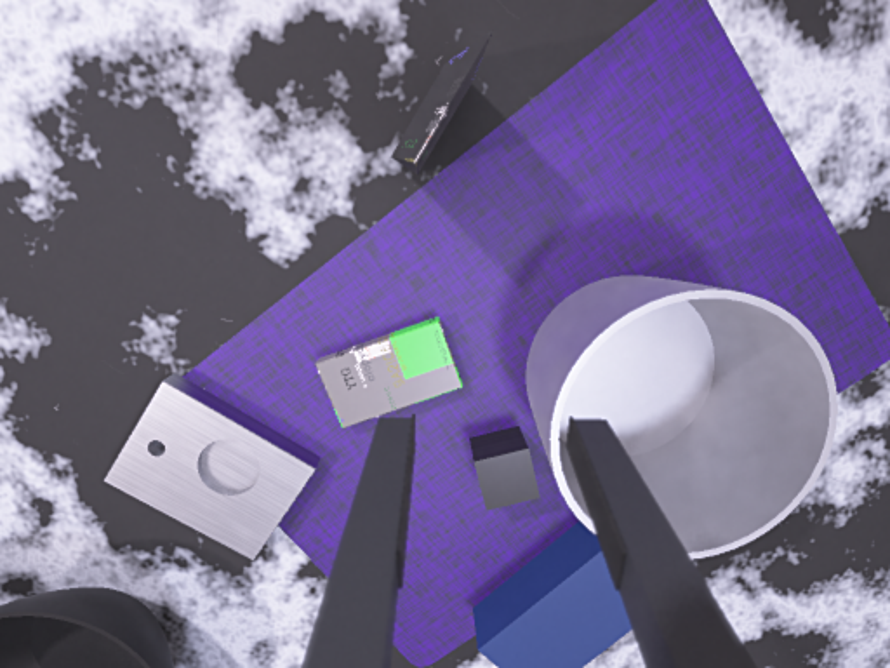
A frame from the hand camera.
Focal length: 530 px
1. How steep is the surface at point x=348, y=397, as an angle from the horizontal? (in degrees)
0°
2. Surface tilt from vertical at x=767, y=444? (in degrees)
3°
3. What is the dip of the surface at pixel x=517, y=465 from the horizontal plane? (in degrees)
0°
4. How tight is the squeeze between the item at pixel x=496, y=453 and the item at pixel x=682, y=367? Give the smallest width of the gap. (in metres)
0.01m
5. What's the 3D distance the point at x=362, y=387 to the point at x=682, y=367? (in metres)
0.20m
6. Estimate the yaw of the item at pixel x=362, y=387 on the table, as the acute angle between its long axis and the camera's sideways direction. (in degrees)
19°
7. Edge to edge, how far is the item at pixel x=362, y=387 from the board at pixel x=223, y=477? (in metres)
0.03m
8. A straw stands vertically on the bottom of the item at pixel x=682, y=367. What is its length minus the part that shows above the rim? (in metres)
0.09m
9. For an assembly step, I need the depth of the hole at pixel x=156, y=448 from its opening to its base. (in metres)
0.01m
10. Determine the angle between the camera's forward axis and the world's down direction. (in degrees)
14°
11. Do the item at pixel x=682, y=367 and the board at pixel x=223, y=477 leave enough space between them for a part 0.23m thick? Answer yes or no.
no
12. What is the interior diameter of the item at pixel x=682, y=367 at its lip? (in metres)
0.13m
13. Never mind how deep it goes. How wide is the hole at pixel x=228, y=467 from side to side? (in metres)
0.04m
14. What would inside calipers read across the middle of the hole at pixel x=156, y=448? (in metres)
0.01m
